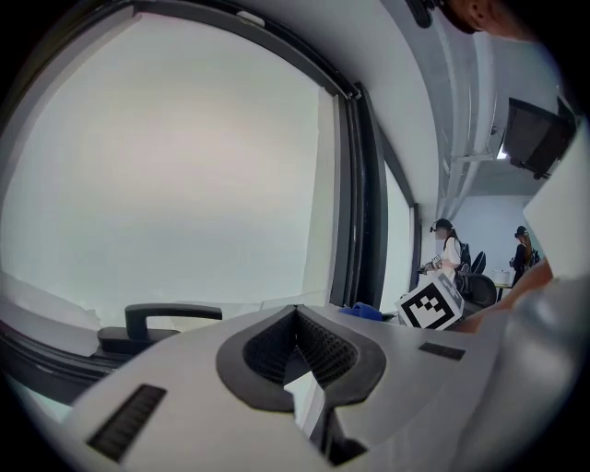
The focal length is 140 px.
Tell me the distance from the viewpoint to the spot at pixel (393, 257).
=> About 88.5 centimetres
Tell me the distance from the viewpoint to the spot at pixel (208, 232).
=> About 18.5 centimetres
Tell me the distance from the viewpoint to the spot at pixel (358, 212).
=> About 32.5 centimetres
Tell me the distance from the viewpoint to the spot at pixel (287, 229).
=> About 27.6 centimetres
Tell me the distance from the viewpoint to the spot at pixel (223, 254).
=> About 19.9 centimetres
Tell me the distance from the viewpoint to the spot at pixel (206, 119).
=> About 17.0 centimetres
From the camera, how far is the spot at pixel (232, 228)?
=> About 20.9 centimetres
